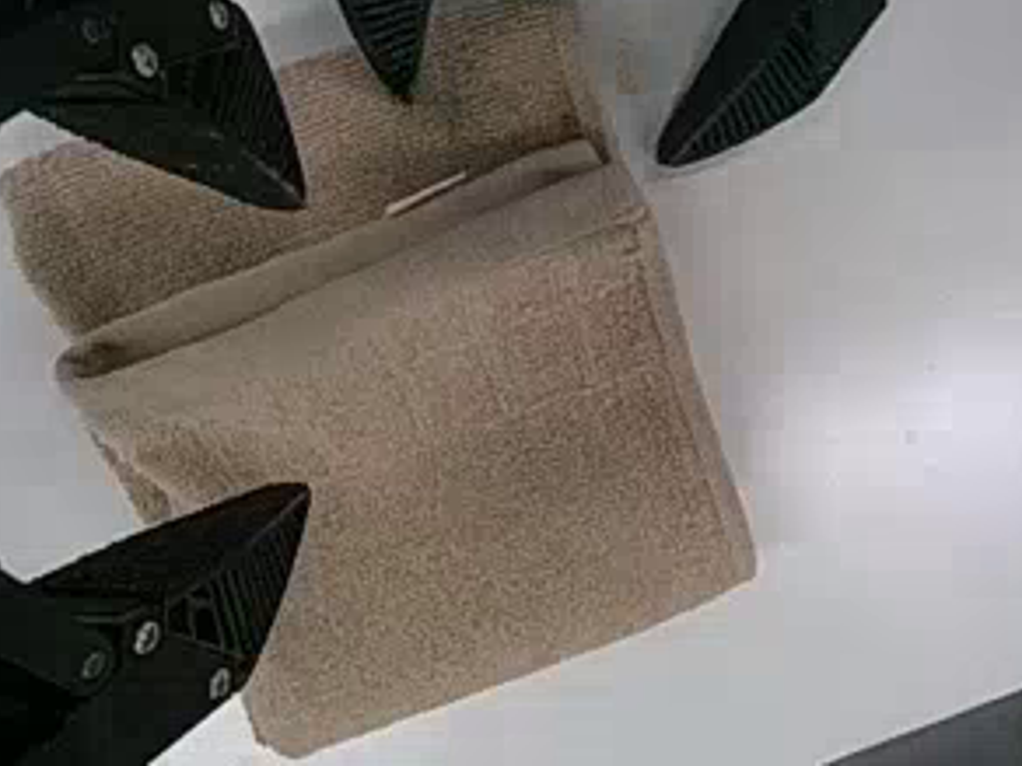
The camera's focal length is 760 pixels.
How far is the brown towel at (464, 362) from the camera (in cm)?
24.9
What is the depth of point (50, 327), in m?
0.255
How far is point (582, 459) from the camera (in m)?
0.264
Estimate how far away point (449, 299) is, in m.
0.233
